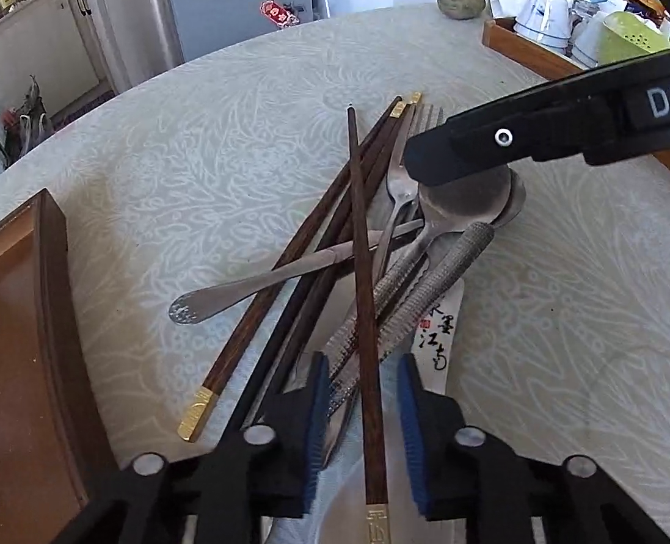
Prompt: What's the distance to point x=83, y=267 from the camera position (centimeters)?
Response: roughly 18.0 centimeters

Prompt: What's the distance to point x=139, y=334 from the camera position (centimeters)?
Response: roughly 15.5 centimeters

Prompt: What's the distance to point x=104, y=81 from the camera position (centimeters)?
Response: roughly 153.0 centimeters

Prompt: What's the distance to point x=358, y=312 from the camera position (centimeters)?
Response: roughly 14.1 centimeters

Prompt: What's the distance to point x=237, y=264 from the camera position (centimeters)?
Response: roughly 17.3 centimeters

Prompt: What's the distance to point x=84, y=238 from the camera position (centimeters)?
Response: roughly 19.3 centimeters

